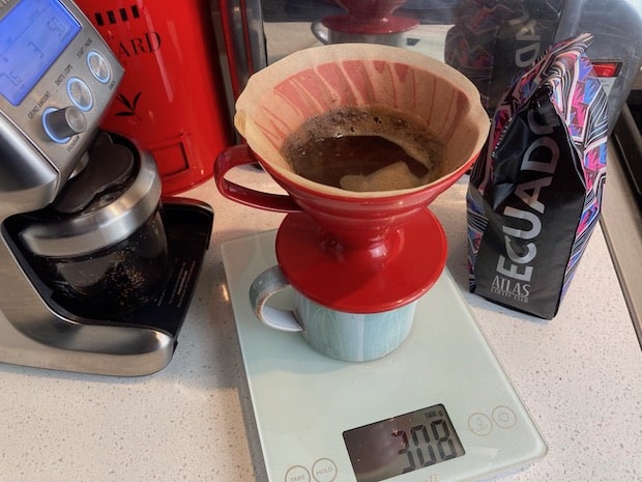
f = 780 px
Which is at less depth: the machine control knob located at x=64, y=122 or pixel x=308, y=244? machine control knob located at x=64, y=122
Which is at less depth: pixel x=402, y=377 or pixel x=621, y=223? pixel x=402, y=377
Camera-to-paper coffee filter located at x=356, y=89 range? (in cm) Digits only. 45.4
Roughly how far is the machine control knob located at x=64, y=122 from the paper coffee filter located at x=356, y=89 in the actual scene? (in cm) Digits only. 16.4
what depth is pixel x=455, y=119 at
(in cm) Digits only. 42.4
